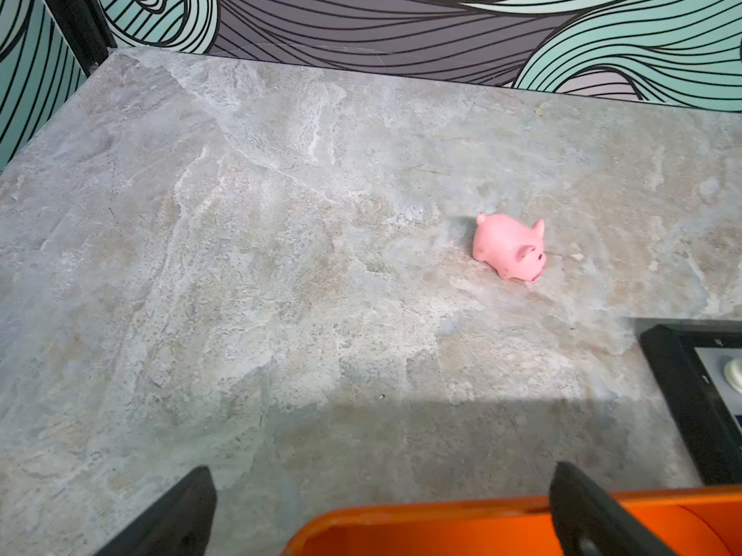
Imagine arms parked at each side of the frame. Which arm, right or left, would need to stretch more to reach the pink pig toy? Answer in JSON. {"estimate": "left"}
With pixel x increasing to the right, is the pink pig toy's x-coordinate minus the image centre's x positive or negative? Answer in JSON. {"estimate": "positive"}
